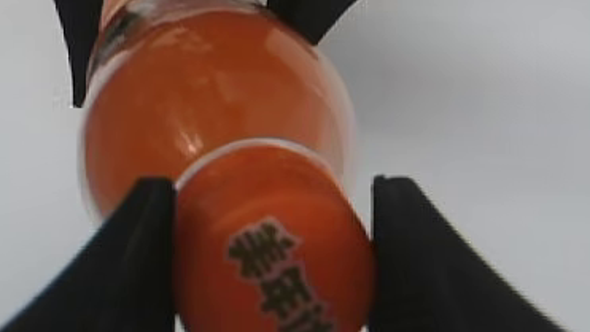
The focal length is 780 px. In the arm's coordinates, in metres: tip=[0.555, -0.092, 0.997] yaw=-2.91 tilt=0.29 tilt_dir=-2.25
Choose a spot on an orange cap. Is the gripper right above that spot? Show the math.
Orange cap: pixel (272, 283)
Where the gripper would land: (275, 242)
Offset right in the image ≈ -0.003 m
Offset up in the image ≈ 0.000 m
Image right, in the arm's axes = (cos(yaw), sin(yaw)) = (cos(-2.91), sin(-2.91)) = (-0.973, -0.230)
Image up, in the arm's axes = (-sin(yaw), cos(yaw)) = (0.230, -0.973)
Move = offset right × image right + offset up × image up = -0.003 × (-0.973, -0.230) + 0.000 × (0.230, -0.973) = (0.003, 0.001) m
Target = tip + move = (0.555, -0.092) + (0.003, 0.001) = (0.558, -0.091) m
Length of the move = √(0.003² + 0.001²) = 0.003 m
Lined up (within 0.02 m)? 0.003 < 0.02, so yes
